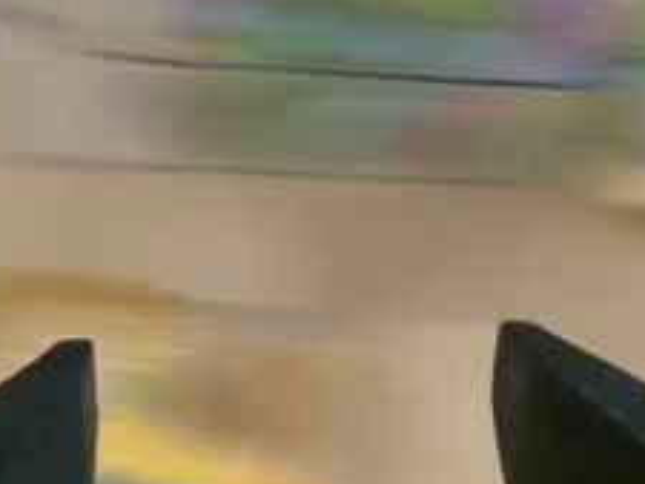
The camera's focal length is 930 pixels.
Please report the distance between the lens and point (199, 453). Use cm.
Its depth is about 29.4 centimetres.
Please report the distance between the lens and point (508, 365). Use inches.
That's 4.3 inches.
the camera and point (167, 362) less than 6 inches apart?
No
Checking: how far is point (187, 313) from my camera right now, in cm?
31.3 centimetres or so.
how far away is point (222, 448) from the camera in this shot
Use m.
It's about 0.297 metres away.
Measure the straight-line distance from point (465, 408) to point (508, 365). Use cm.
About 22.3 centimetres, straight-line.
